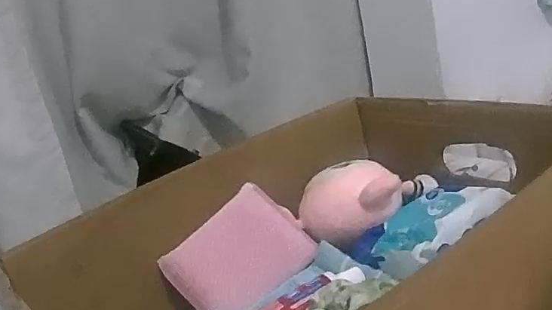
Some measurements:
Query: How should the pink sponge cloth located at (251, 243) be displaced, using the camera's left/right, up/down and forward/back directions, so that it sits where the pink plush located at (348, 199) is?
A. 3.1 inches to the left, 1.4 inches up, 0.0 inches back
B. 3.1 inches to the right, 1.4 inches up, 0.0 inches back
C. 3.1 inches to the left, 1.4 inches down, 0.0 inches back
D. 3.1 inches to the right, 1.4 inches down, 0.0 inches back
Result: B.
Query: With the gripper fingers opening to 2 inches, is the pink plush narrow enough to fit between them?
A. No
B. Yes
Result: A.
